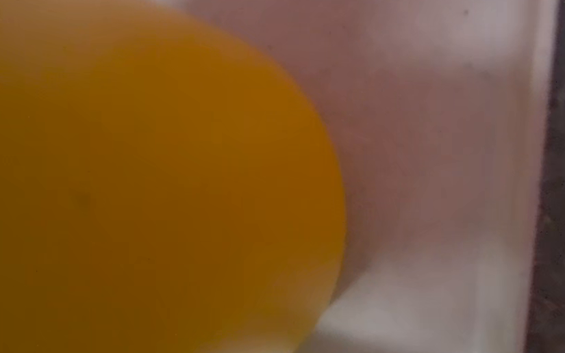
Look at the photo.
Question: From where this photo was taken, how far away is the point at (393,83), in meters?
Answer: The distance from the camera to the point at (393,83) is 0.108 m.

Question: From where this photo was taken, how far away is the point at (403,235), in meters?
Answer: The distance from the camera to the point at (403,235) is 0.109 m.

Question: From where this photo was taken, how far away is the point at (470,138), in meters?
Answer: The distance from the camera to the point at (470,138) is 0.101 m.

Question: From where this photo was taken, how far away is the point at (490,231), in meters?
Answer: The distance from the camera to the point at (490,231) is 0.099 m.

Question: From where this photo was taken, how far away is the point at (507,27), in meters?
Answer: The distance from the camera to the point at (507,27) is 0.097 m.

